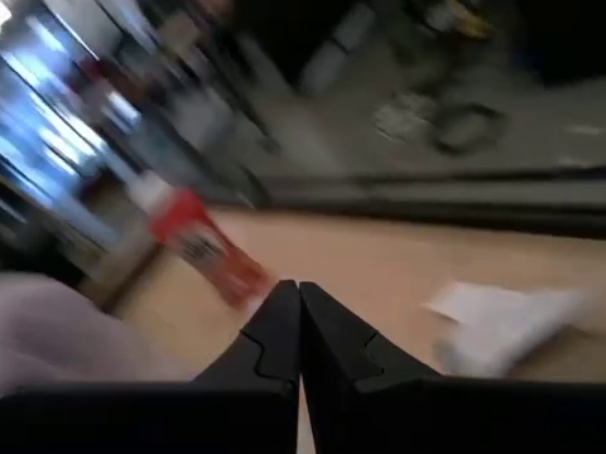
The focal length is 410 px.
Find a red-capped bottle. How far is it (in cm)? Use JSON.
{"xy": [205, 246], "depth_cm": 49.1}
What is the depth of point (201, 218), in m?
0.486
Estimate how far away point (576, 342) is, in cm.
29.1
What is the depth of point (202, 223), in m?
0.487
